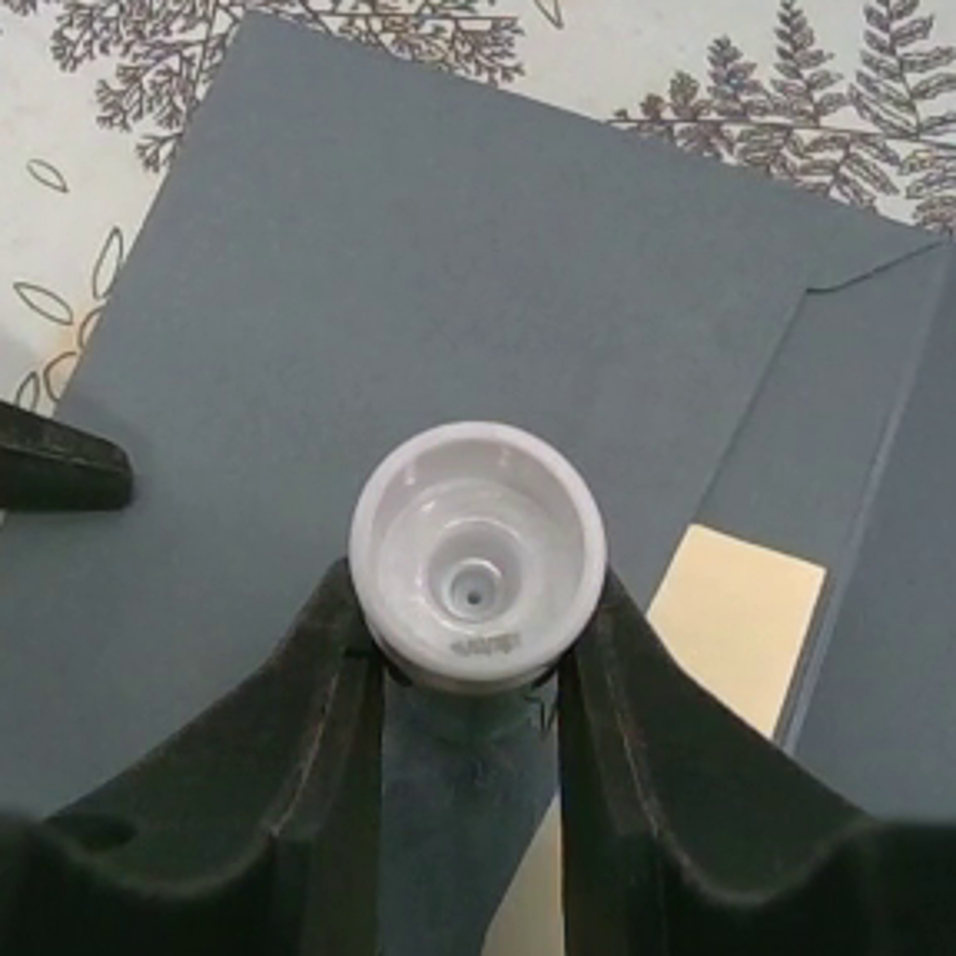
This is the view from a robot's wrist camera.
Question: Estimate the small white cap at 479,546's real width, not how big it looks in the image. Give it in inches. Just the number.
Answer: 0.8

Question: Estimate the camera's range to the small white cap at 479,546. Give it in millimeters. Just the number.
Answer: 102

